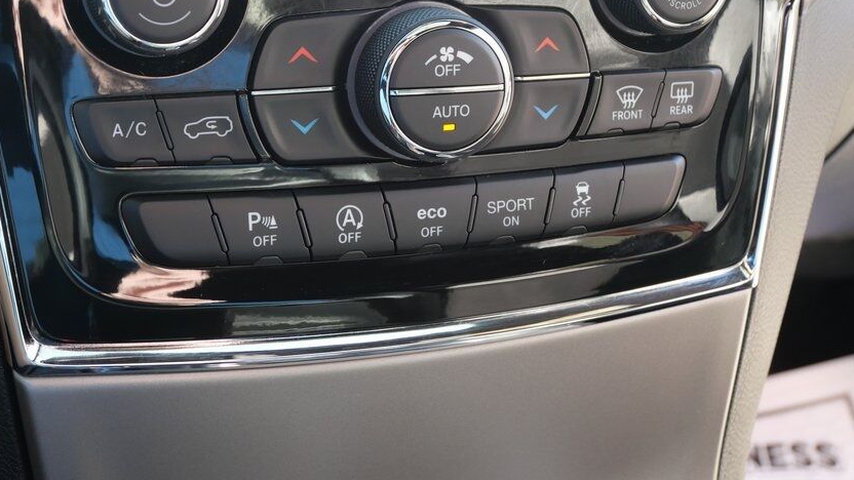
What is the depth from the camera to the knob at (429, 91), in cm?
32.7
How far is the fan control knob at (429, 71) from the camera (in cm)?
32.7
